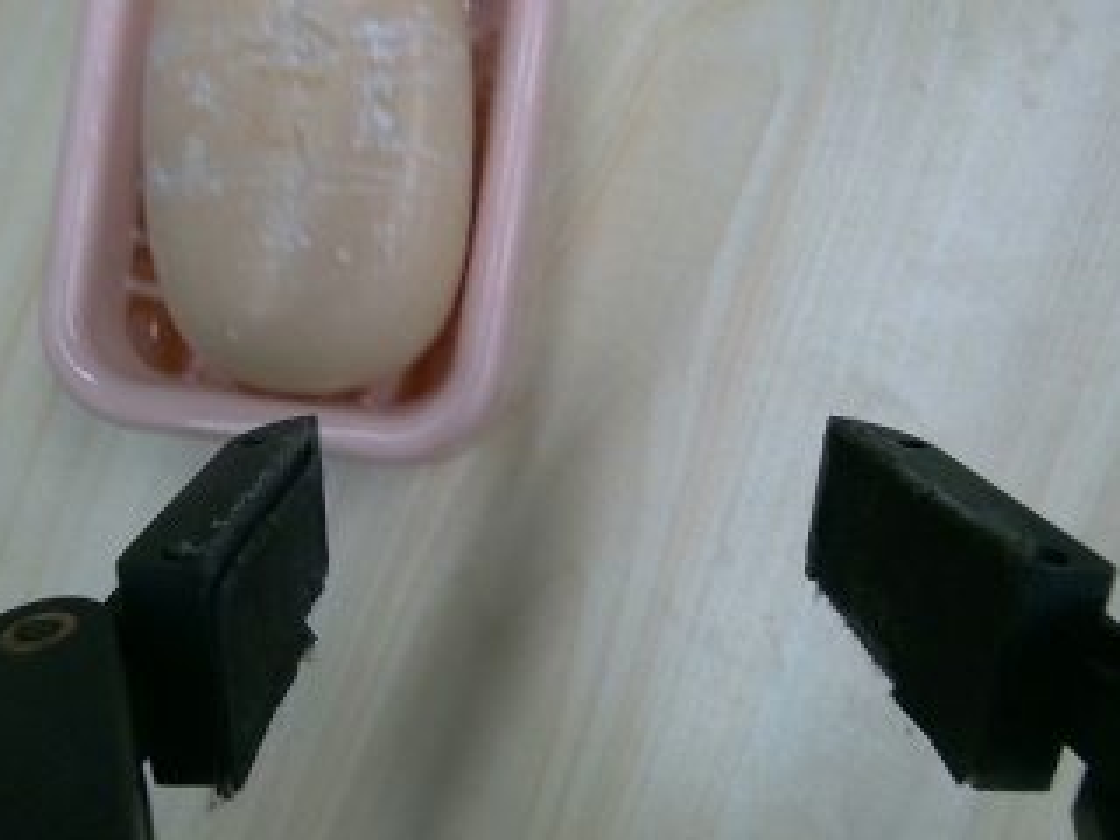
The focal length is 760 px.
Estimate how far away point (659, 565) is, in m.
0.164
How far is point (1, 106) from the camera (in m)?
0.170
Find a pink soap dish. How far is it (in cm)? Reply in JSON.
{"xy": [124, 362], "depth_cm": 14.2}
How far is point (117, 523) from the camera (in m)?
0.169
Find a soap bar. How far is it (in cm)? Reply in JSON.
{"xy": [306, 92], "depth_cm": 12.3}
